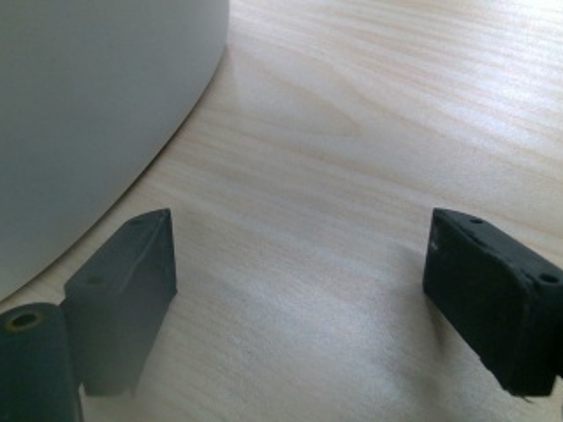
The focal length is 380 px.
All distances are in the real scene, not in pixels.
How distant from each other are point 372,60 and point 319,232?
8.0 cm

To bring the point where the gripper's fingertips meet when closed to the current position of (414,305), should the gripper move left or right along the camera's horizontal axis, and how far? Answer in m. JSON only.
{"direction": "right", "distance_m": 0.032}

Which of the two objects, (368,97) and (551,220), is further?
(368,97)

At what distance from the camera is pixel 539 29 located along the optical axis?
16.4 cm

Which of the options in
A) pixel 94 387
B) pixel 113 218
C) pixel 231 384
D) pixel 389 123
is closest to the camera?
pixel 94 387

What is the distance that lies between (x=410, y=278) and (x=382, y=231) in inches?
0.62

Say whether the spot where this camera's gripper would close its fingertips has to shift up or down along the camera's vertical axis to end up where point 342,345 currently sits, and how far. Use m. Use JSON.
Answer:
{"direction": "down", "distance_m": 0.026}

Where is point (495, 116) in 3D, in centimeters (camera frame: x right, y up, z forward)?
(7.6, 3.4, 13.9)

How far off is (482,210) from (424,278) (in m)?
0.03

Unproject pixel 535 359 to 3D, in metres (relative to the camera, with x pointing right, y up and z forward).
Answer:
(0.042, -0.025, 0.065)

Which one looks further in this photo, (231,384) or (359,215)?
(359,215)

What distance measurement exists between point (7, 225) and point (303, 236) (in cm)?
7.7

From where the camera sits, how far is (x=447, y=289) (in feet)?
0.28

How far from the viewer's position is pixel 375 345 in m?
0.10

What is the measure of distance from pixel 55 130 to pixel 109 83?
0.062 ft

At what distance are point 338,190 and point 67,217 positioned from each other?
0.08m

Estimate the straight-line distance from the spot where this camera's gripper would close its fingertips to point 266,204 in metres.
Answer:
0.01

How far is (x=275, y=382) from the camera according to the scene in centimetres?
9.4

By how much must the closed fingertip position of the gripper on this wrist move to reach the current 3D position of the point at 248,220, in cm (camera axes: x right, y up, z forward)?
(-1.4, 0.6, 0.3)

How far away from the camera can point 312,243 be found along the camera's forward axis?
0.11 m

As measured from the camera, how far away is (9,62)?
0.07m

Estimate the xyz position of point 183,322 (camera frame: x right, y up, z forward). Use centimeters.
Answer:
(-2.6, -3.0, 10.0)

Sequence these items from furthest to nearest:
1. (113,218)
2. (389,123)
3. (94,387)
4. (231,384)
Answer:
(389,123)
(113,218)
(231,384)
(94,387)

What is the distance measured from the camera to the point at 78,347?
0.06 metres

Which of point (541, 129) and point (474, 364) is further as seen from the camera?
point (541, 129)

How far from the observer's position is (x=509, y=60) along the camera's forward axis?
15.4 cm

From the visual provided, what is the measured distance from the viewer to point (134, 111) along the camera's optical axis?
10.9 cm
